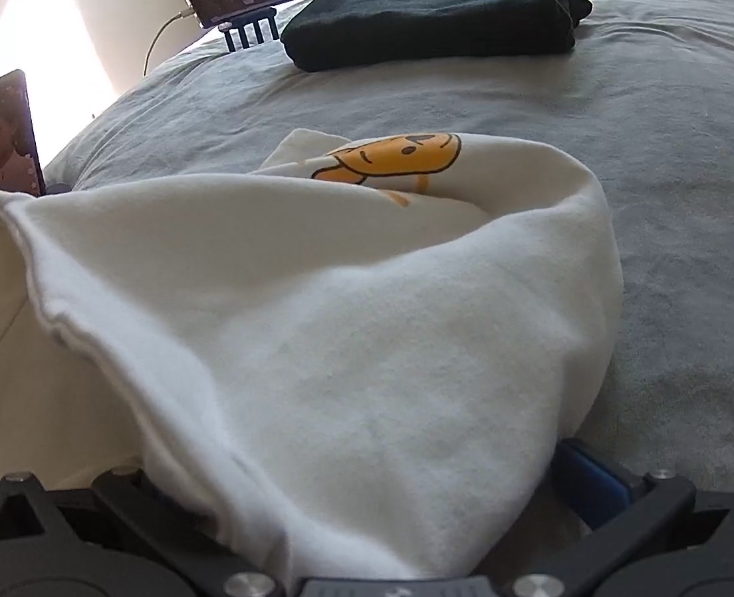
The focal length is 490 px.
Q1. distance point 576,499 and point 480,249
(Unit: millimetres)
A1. 65 mm

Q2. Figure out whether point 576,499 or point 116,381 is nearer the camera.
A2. point 116,381

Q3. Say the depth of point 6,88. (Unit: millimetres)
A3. 346 mm

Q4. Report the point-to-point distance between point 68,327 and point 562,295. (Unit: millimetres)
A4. 111 mm

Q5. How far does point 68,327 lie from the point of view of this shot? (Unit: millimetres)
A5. 85 mm

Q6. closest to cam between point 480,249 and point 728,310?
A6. point 480,249

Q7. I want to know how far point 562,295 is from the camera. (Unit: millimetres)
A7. 115 mm

